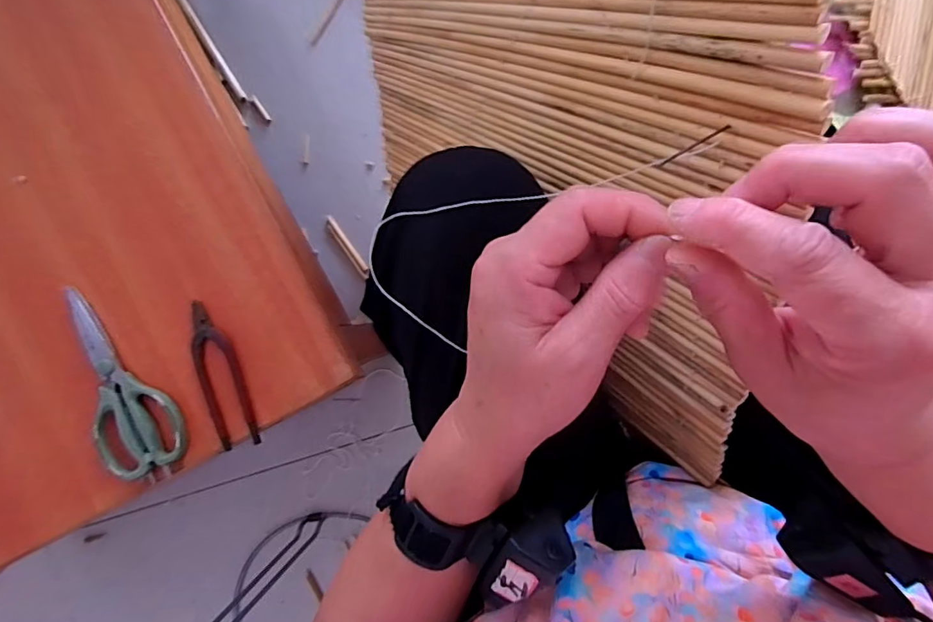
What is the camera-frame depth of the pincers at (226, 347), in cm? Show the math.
Opposite edges: (207, 310), (250, 437)
True size across the view ≈ 14.2 cm
Apparent size = √((250 − 207)² + (437 − 310)²) = 134 px
Focal length ≈ 500 px
Distance = focal length × true size ÷ apparent size = 500 × 14.2 ÷ 134 = 53.0 cm
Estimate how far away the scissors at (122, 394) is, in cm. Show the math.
Opposite edges: (79, 292), (117, 478)
True size across the view ≈ 20.4 cm
Apparent size = √((117 − 79)² + (478 − 292)²) = 190 px
Distance = focal length × true size ÷ apparent size = 500 × 20.4 ÷ 190 = 53.7 cm
